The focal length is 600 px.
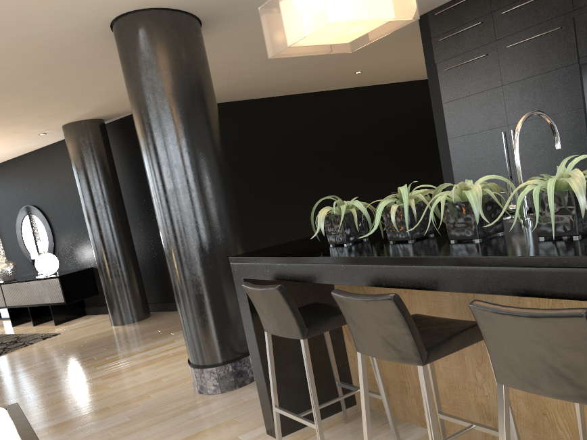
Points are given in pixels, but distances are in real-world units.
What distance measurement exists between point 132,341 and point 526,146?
461 centimetres

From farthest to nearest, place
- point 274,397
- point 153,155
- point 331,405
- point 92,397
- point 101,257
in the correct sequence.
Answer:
point 101,257 → point 92,397 → point 153,155 → point 331,405 → point 274,397

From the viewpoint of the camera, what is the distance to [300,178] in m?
9.33

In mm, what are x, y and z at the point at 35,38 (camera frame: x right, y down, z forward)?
(-1799, -1261, 4269)

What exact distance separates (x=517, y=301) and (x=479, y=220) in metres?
0.53

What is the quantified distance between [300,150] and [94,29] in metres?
5.24

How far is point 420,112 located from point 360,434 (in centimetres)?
832

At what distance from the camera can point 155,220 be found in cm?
818

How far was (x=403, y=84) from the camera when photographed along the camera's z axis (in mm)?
10513

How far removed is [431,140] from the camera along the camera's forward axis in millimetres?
10792

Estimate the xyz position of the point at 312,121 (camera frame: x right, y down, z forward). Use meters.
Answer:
(0.29, -1.51, 9.49)

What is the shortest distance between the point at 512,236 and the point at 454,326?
43cm

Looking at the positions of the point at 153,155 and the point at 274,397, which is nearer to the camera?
the point at 274,397

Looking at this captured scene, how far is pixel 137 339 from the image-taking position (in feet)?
22.4

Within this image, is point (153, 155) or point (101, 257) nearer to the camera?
point (153, 155)

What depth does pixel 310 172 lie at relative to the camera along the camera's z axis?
9436mm

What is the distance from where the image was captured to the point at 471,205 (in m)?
2.12

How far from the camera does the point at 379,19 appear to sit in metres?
2.85

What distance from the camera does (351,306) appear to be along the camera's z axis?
7.33 feet

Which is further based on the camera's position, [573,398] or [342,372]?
[342,372]

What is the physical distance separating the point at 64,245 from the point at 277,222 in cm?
349

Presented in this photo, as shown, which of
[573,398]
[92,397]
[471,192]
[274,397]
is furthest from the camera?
[92,397]

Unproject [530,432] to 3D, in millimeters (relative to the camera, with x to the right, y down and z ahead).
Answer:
(1018, 910, 2507)
